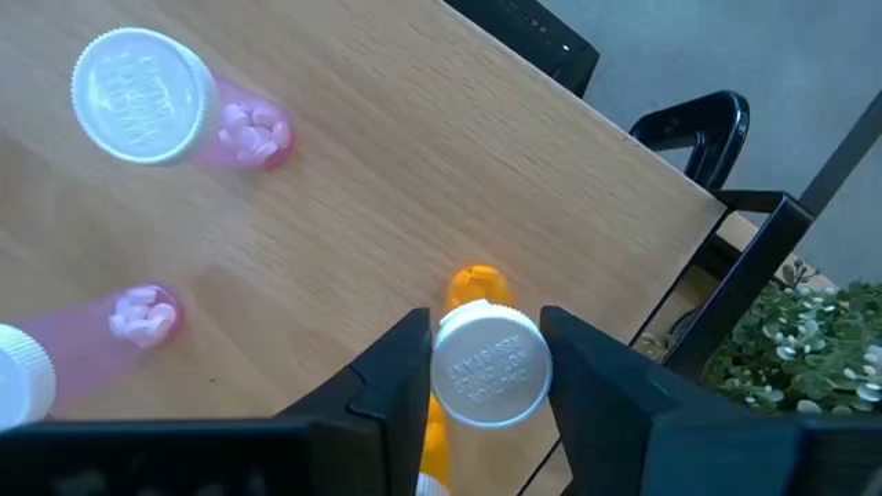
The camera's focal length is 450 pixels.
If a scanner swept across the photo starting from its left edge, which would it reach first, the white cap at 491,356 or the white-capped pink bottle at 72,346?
the white-capped pink bottle

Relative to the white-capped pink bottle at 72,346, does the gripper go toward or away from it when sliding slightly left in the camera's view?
toward

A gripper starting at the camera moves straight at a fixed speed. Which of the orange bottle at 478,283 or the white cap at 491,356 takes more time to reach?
the orange bottle

